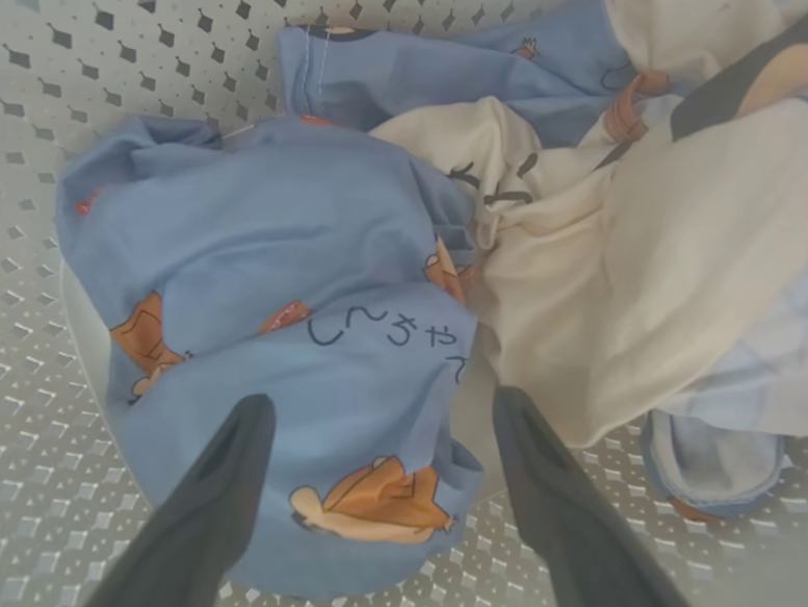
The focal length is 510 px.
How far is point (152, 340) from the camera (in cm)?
17.3
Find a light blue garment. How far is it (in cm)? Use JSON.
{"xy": [364, 75], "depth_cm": 17.8}
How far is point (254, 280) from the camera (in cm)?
16.0
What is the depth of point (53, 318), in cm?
17.7
